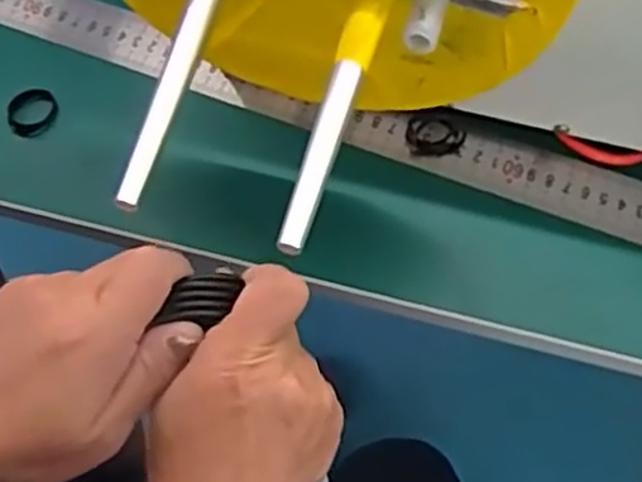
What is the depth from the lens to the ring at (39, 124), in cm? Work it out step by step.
Opposite edges: (6, 113), (58, 113)
True span across the line of sight ≈ 2.9 cm
Span in pixels = 58 - 6 = 52 px
Focal length ≈ 840 px
Depth = focal length * true span / span in pixels = 840 * 2.9 / 52 = 46.8 cm
